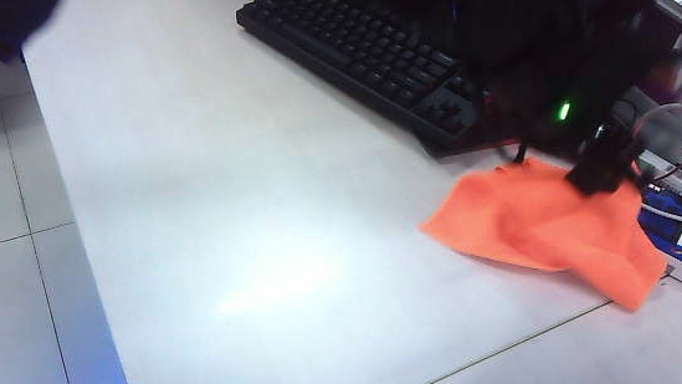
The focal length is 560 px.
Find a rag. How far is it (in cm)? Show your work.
Pixel: (542, 223)
Endpoints: (453, 188), (663, 257)
Size in pixels = √((663 - 453)² + (257 - 188)²) = 221 px
Actual size ≈ 21.1 cm
Depth = focal length · actual size / size in pixels = 560 · 21.1 / 221 = 53.5 cm
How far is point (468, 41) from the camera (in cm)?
33.4
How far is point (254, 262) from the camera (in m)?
0.524
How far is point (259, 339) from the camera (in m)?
0.474
